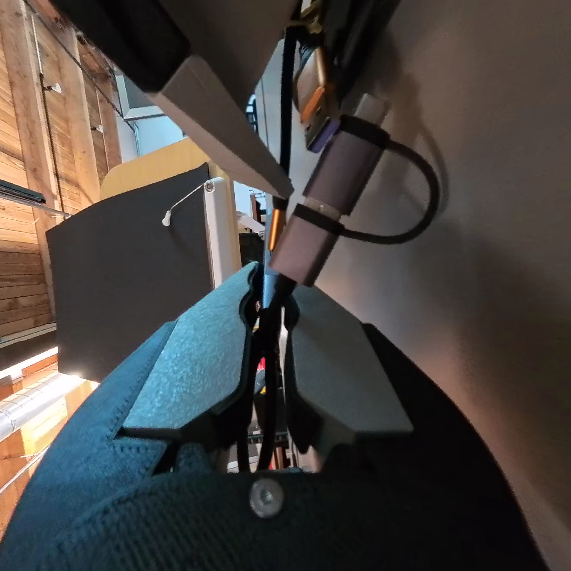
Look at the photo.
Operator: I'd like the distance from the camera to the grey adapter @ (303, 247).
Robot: Its depth is about 9.2 centimeters.
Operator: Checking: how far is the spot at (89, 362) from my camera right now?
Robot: It's 48.5 centimeters away.
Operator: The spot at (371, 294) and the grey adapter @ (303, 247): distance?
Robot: ~6.5 centimeters
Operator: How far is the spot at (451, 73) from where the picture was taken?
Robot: Approximately 8.1 centimeters.
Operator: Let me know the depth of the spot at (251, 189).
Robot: It's 367.2 centimeters away.
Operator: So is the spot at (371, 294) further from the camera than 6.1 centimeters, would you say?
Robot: Yes.
